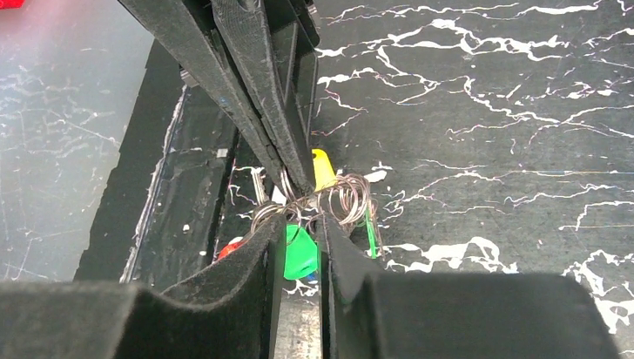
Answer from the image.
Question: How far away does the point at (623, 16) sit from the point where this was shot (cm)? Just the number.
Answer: 31.6

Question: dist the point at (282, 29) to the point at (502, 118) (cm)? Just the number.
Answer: 21.0

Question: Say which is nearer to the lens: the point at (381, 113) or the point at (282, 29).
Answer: point at (282, 29)

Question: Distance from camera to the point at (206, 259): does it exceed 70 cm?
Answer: no

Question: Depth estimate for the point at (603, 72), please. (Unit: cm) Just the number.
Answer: 29.9

